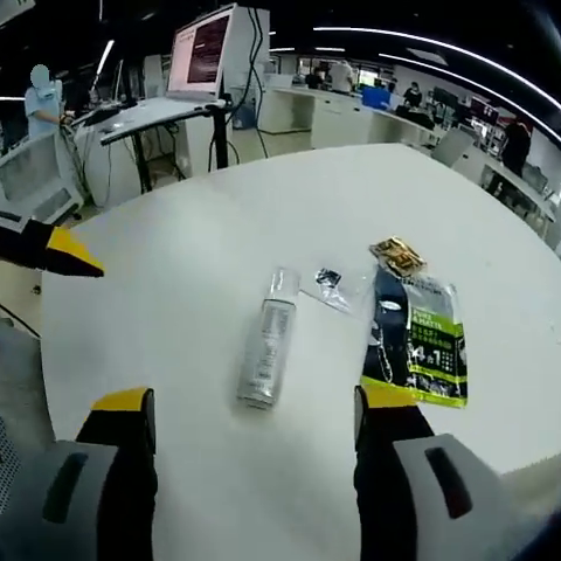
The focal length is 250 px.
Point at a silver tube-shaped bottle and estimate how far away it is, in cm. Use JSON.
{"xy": [269, 350], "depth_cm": 17.0}
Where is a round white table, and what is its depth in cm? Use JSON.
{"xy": [210, 222], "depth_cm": 33.3}
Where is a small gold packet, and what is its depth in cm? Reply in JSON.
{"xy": [396, 254], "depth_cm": 28.3}
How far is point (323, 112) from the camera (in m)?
2.205
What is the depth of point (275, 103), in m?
2.781
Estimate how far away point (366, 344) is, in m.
0.202
